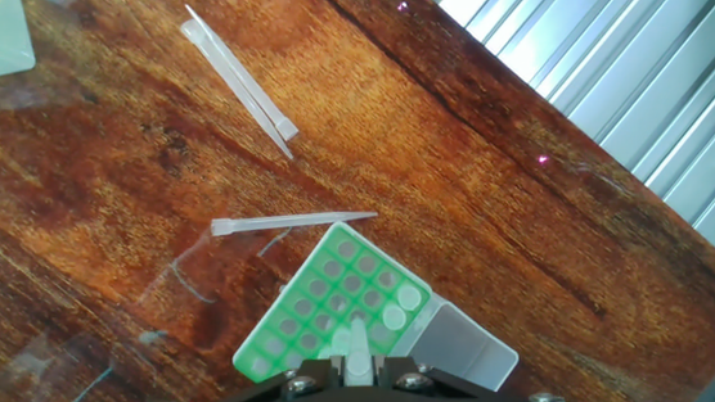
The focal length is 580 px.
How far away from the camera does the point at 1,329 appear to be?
529 millimetres

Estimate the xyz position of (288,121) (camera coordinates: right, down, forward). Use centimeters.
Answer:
(-6.3, -7.3, 53.0)

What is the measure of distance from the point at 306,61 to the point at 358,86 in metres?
0.053

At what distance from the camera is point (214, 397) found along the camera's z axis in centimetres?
53.6

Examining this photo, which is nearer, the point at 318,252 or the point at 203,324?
the point at 318,252

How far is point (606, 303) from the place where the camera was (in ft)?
1.795

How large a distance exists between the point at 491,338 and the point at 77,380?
372 millimetres

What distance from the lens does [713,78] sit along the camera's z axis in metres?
0.553

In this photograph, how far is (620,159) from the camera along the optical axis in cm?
55.0

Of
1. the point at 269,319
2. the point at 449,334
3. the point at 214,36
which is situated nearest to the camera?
the point at 269,319

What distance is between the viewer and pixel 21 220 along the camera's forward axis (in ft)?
1.734

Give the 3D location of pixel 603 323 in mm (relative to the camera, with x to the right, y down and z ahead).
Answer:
(233, 116, 547)

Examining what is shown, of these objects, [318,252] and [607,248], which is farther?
[607,248]

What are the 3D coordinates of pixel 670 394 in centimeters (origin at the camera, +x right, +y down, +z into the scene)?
(29.9, 18.5, 55.0)

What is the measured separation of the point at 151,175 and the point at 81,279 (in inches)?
4.43

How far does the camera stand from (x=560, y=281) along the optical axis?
0.545 metres

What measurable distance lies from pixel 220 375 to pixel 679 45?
531mm

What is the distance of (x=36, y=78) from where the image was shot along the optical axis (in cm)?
52.8

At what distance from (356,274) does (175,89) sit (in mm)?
257

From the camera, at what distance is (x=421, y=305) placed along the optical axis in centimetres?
40.3

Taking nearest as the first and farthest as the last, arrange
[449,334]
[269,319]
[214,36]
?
[269,319] < [449,334] < [214,36]

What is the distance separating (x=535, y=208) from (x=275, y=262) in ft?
0.814
